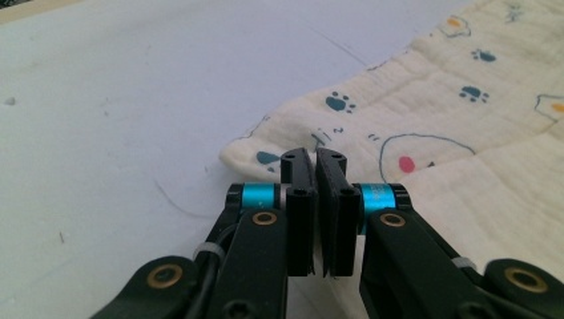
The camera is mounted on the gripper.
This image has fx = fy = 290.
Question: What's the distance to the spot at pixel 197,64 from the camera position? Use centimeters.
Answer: 18.9

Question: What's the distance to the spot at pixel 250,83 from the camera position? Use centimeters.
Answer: 17.9

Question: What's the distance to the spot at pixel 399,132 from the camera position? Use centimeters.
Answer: 15.7

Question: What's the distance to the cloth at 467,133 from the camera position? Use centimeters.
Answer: 15.7

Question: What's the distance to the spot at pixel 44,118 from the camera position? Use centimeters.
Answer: 16.1

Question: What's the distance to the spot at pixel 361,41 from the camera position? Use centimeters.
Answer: 20.5

